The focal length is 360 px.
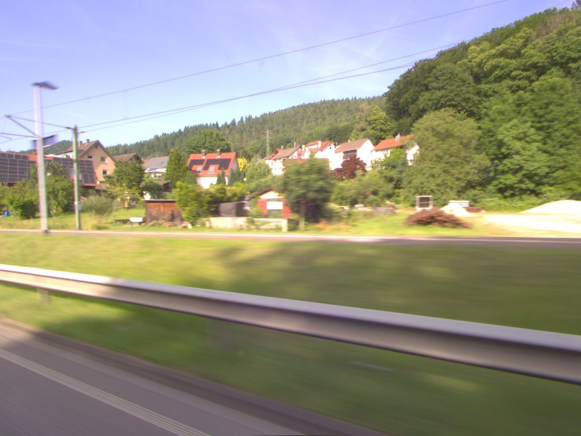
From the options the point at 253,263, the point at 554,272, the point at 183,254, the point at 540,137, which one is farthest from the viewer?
the point at 540,137

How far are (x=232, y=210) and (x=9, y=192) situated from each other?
108 feet

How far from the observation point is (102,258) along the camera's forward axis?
27.0ft

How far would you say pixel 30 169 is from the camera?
57092 millimetres

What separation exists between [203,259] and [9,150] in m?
66.4

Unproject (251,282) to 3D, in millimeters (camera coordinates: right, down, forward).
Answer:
(-617, 990, 5706)

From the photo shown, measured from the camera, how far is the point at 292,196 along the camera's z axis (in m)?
22.7

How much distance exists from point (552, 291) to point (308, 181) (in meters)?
18.2

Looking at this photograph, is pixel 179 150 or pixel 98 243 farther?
pixel 179 150

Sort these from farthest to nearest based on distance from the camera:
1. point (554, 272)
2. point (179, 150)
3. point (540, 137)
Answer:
1. point (179, 150)
2. point (540, 137)
3. point (554, 272)

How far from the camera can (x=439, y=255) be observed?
18.6 ft

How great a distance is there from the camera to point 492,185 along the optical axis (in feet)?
204

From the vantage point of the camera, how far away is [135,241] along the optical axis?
28.8ft

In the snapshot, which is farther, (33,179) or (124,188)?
(124,188)

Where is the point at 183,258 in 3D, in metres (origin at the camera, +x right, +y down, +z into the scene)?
(-2.15, 0.78, 7.19)

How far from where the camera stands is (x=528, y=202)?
55425 millimetres

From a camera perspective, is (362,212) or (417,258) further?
(362,212)

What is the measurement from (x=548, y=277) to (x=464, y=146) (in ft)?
210

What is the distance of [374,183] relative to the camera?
36365mm

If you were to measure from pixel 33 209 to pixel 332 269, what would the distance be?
52.0 m

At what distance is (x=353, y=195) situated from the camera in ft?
120

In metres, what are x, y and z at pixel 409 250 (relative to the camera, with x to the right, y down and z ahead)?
(1.99, 0.52, 5.94)

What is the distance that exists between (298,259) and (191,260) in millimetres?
2224
